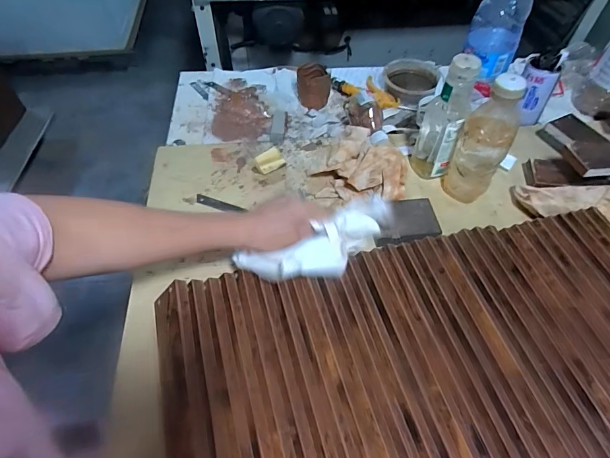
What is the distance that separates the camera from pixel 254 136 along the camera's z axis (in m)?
0.746

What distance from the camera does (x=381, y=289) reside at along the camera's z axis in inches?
19.26

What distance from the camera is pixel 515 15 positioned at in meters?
0.730

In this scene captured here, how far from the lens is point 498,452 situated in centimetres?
38.3

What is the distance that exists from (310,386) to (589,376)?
0.311 meters

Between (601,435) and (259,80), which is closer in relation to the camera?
(601,435)

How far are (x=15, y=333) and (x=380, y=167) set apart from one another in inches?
19.57

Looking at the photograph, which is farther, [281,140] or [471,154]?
[281,140]

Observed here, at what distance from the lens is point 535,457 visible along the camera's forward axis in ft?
1.248

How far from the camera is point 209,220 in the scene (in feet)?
1.445

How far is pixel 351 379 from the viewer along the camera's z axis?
1.387 ft

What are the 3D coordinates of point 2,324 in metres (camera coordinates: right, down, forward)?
(-0.232, 0.073, 0.294)

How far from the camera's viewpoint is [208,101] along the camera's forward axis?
813 millimetres

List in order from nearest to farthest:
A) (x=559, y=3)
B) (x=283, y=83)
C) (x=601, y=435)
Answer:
(x=601, y=435)
(x=283, y=83)
(x=559, y=3)

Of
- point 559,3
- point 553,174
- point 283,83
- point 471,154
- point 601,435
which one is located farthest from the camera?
point 559,3

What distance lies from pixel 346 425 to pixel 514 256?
317 millimetres

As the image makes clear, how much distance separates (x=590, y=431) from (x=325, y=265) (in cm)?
32.4

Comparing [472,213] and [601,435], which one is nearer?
[601,435]

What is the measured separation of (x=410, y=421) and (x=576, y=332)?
0.770ft

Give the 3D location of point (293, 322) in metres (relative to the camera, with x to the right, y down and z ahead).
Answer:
(-0.014, 0.113, 0.463)

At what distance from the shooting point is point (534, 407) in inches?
15.99

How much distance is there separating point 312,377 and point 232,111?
1.899 feet

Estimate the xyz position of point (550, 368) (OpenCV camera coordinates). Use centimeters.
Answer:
(27.7, 15.7, 43.0)
